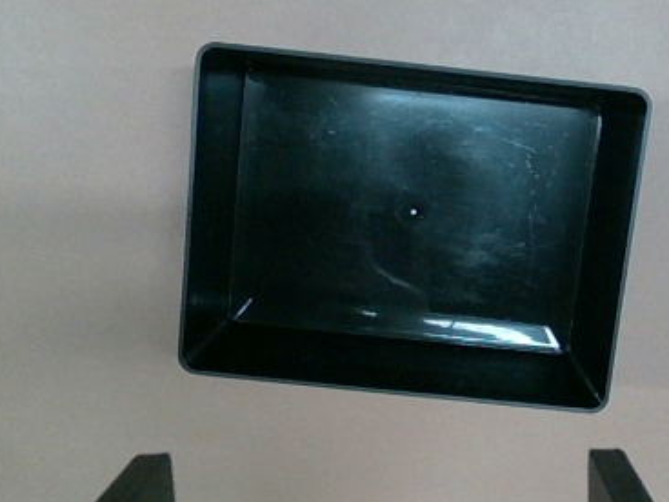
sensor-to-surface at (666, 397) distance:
60.3 centimetres
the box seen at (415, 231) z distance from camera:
60.5 centimetres
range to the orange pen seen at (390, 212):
not in frame
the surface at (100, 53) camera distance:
61.2 centimetres
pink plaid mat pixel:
no pink plaid mat in view
